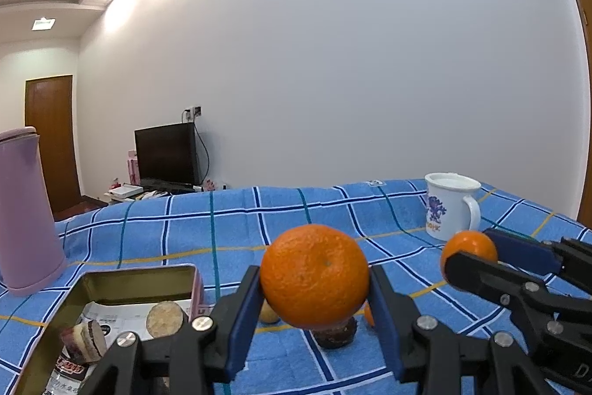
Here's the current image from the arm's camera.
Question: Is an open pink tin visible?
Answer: Yes.

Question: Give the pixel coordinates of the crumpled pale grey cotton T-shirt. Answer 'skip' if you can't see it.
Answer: skip

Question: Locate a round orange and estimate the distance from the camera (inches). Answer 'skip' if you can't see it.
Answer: (315, 276), 4 inches

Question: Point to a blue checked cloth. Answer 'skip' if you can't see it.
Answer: (279, 378)

